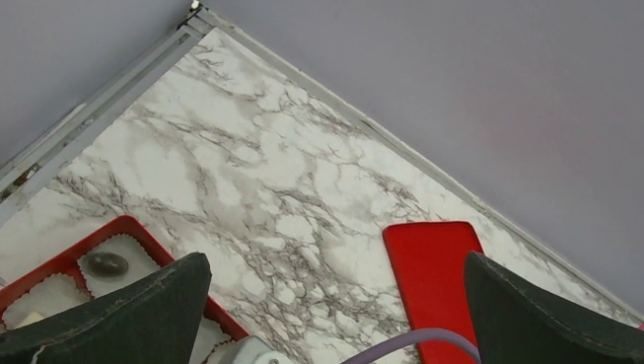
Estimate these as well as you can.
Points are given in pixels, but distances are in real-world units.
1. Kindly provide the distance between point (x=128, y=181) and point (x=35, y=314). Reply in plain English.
Around 17.5 cm, point to point.
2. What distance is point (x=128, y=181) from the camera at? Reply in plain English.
It's about 52.2 cm away.
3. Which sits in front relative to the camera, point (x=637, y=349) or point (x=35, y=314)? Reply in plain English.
Point (x=637, y=349) is in front.
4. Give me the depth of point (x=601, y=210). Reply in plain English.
74.8 cm from the camera.
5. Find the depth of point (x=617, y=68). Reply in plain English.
That's 57.4 cm.
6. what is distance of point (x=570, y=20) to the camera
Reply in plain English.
The camera is 55.7 cm from point (x=570, y=20).
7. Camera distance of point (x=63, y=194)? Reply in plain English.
I'd say 48.2 cm.
